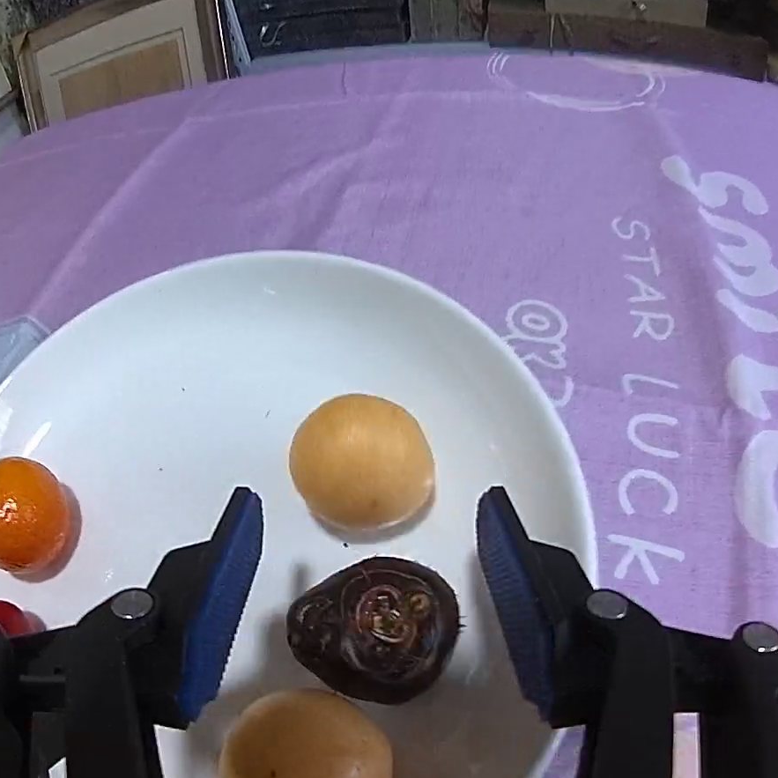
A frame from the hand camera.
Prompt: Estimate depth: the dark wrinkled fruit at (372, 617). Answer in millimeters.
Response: 135 mm

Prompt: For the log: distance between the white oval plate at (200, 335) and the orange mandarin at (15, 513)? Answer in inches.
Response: 4.4 in

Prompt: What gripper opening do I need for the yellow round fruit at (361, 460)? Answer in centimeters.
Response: 4.4 cm

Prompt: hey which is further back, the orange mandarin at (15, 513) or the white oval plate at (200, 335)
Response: The white oval plate

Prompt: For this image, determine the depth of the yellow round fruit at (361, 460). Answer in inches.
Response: 6.2 in

